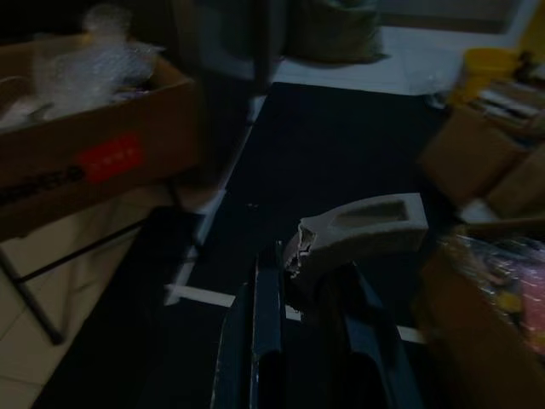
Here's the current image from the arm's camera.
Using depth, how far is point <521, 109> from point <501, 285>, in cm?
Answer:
59.7 cm
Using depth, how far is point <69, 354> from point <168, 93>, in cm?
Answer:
64.4 cm
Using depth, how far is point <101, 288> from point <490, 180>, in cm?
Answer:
106.8 cm
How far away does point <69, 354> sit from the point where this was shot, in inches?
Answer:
31.0 in
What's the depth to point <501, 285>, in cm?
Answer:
53.9 cm
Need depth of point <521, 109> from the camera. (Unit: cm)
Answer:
90.5 cm
